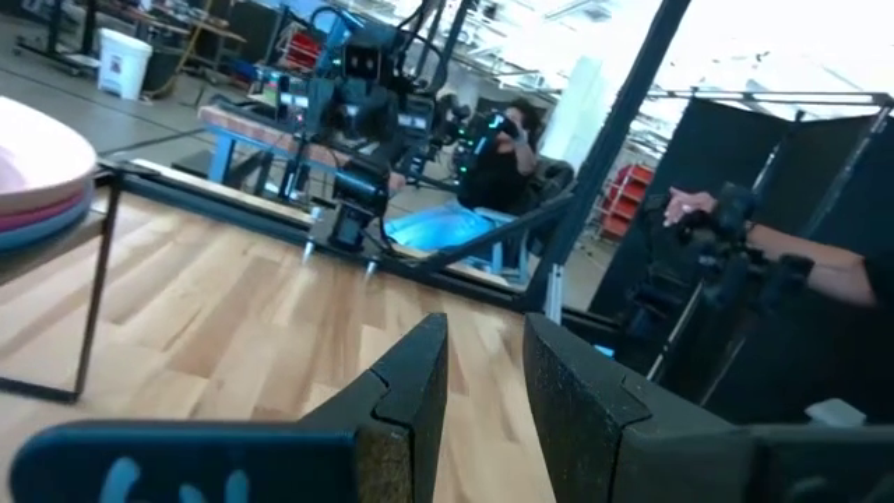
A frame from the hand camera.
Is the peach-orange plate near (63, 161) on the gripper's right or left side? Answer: Left
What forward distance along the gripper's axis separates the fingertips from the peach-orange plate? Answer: 11.1 centimeters
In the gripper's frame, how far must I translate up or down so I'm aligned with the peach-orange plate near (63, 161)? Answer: 2.6 centimeters up
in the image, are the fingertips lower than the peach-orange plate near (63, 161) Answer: Yes
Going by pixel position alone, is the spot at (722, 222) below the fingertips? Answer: No
